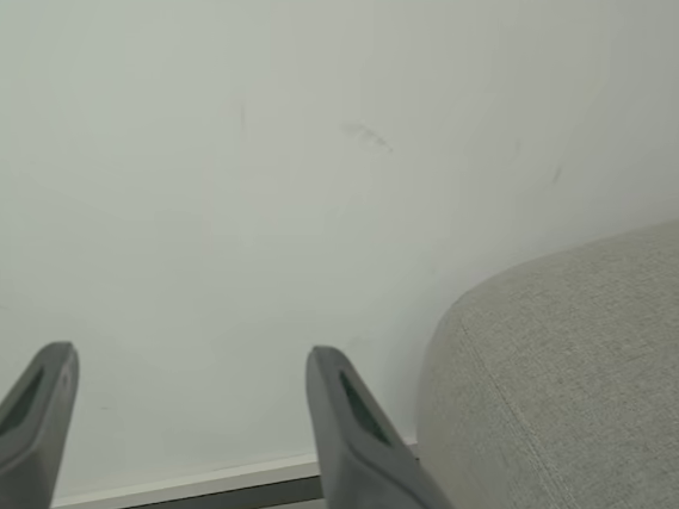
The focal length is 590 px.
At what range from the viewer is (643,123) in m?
0.599

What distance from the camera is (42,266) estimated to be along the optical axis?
1.880ft

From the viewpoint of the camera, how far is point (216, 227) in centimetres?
58.3

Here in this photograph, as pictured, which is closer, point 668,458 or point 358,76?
point 668,458

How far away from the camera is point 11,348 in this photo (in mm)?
603

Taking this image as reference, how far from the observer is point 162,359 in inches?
24.89

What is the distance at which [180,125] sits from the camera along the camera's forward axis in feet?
1.780

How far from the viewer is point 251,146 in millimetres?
558

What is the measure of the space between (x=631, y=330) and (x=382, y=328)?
31.0cm

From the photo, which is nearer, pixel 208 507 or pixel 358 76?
pixel 358 76

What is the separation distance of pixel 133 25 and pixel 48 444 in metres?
0.503

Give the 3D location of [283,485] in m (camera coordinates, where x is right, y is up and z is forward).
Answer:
(-0.068, -0.293, 0.716)

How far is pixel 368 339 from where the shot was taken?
65.3 cm

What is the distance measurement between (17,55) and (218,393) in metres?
0.411

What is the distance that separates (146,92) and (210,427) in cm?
39.0

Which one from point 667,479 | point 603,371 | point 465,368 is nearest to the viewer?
point 667,479

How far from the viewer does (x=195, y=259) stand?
59.3cm

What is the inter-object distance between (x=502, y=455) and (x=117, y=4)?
0.462 m

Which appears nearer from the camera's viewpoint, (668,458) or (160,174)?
(668,458)

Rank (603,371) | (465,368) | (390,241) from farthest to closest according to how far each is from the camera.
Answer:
(390,241) → (465,368) → (603,371)

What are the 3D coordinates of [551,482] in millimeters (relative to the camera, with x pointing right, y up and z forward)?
(105, -115, 309)

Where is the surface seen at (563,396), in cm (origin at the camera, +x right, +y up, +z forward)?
(12.1, -7.9, 34.6)

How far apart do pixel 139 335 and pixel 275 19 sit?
346 mm
